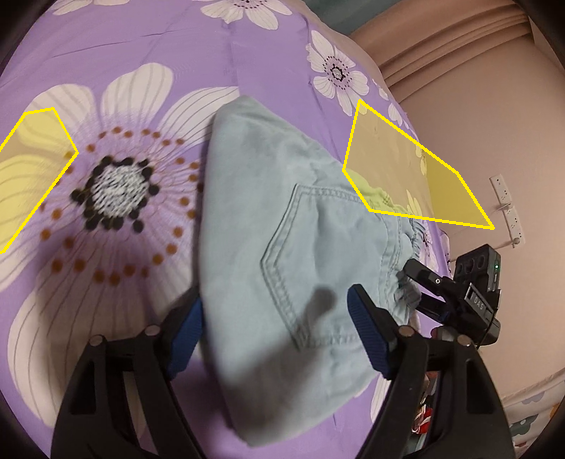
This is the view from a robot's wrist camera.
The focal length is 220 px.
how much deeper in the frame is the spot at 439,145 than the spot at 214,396 about 996 mm
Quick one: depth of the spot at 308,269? about 130 mm
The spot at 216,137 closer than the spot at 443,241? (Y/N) Y
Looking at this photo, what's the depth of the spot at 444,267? about 529 mm
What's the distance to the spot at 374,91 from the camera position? about 495 mm
